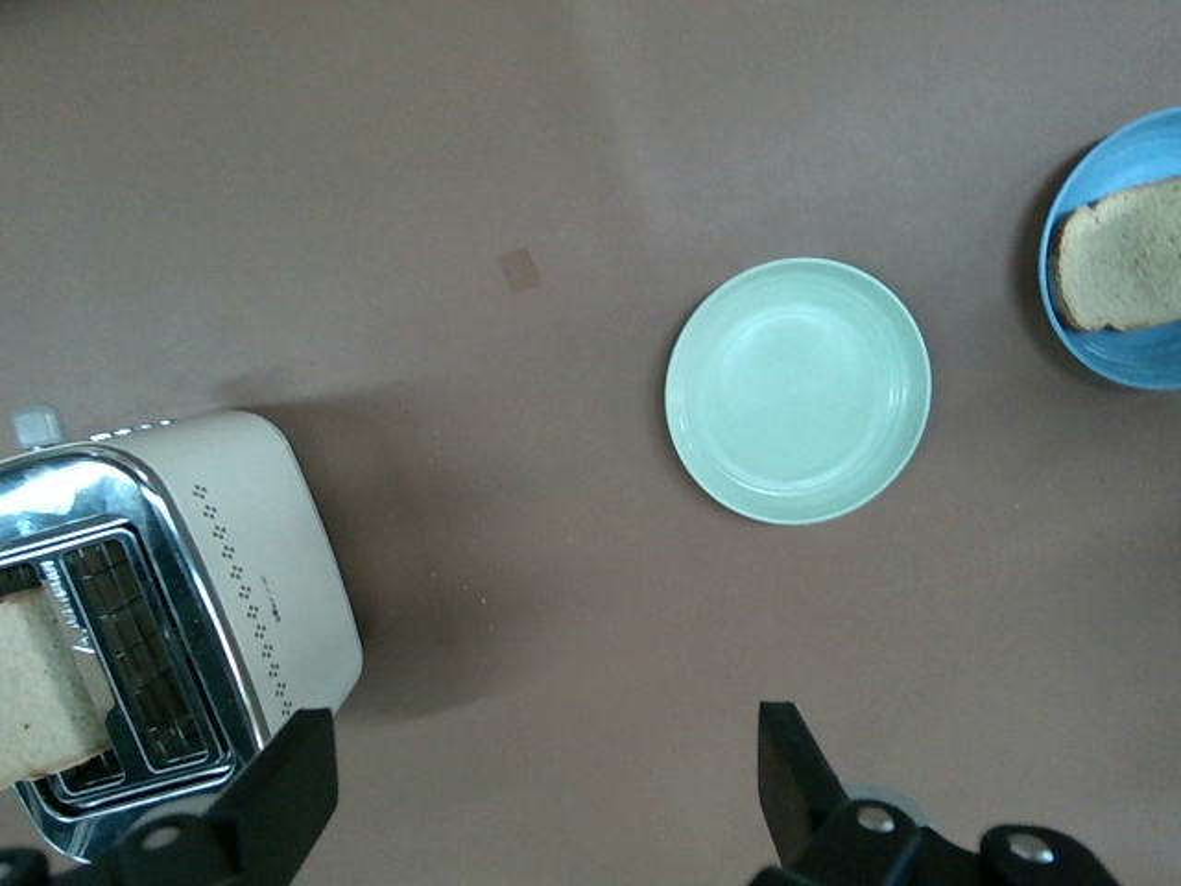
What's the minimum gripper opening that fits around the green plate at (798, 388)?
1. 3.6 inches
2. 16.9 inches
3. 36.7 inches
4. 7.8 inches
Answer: 4. 7.8 inches
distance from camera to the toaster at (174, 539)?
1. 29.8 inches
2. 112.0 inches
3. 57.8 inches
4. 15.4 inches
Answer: 4. 15.4 inches
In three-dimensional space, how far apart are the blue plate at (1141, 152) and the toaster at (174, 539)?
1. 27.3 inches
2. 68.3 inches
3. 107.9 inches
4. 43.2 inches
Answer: 1. 27.3 inches
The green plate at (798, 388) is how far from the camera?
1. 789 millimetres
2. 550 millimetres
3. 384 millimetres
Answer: 2. 550 millimetres
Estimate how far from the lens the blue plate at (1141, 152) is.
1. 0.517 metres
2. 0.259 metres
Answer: 1. 0.517 metres
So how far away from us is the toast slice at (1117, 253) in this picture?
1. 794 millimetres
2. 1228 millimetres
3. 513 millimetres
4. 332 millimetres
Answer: 3. 513 millimetres
